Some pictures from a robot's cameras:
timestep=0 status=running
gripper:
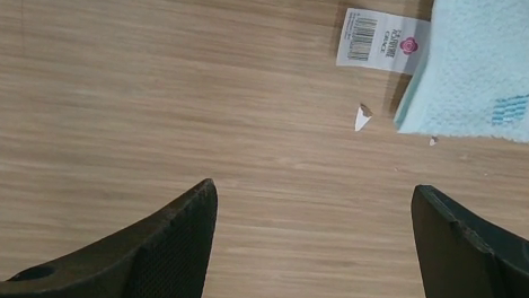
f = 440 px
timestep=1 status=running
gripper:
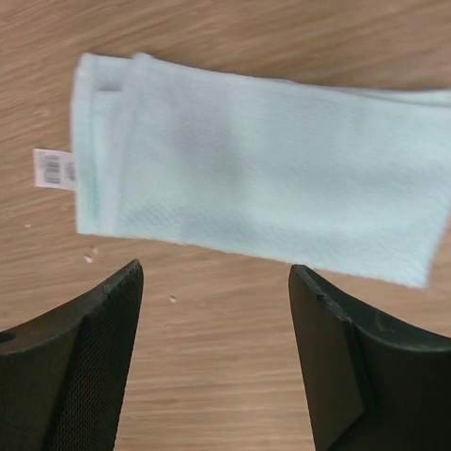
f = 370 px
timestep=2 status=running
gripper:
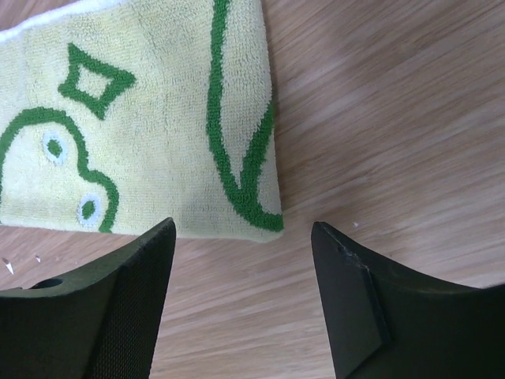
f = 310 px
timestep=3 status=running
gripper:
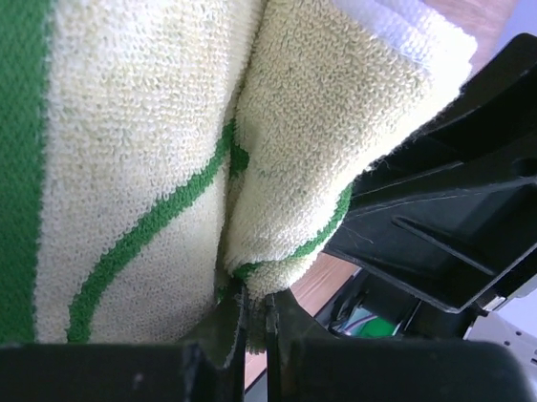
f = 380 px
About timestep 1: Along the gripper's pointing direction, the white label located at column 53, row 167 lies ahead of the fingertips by 141mm.
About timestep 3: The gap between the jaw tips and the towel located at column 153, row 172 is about 72mm.
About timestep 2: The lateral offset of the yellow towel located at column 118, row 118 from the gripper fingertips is 66mm left.
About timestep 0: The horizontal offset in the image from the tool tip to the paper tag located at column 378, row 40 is 31mm right.
